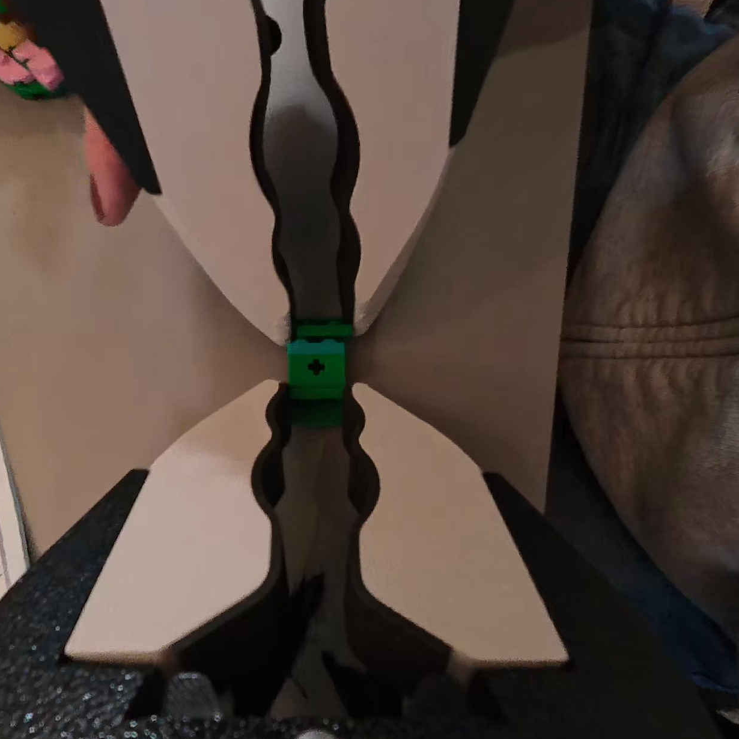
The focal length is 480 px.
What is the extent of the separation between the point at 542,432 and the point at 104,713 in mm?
137

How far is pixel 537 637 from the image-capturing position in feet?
0.21

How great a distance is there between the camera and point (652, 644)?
0.07 metres

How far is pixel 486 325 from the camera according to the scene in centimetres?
16.6

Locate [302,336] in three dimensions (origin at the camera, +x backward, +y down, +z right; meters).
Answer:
(-0.143, -0.008, -0.021)

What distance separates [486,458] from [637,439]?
107mm

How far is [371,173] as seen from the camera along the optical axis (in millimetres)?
118

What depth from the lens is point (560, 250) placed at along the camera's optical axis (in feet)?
0.58

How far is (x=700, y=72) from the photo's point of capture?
0.759ft

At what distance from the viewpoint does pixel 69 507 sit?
13.4cm

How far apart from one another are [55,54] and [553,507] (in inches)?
10.80

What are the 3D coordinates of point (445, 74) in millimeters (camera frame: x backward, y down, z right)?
(-111, -59, 14)

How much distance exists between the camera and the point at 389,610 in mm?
66

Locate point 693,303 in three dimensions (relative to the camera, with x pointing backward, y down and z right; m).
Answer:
(-0.206, -0.022, 0.122)

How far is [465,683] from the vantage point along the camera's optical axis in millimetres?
60
